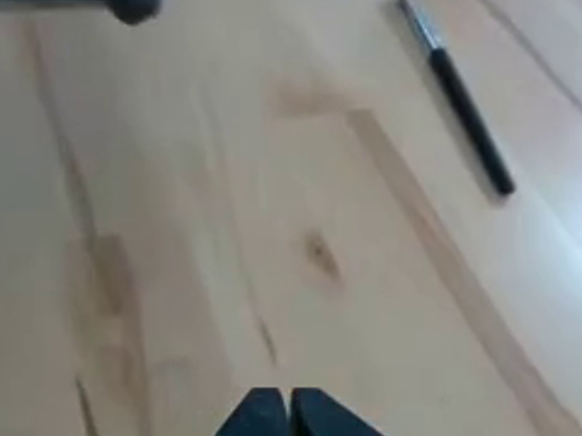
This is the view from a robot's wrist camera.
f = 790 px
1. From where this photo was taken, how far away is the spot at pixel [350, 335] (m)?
Its depth is about 0.235 metres.
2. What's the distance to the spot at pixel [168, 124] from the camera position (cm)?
Around 29.1 centimetres.
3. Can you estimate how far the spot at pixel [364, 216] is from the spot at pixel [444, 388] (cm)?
Somewhere around 7.0 centimetres.
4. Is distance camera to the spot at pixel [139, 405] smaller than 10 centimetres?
no
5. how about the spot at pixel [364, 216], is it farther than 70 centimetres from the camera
no
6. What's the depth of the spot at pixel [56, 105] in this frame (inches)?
11.3 inches from the camera.
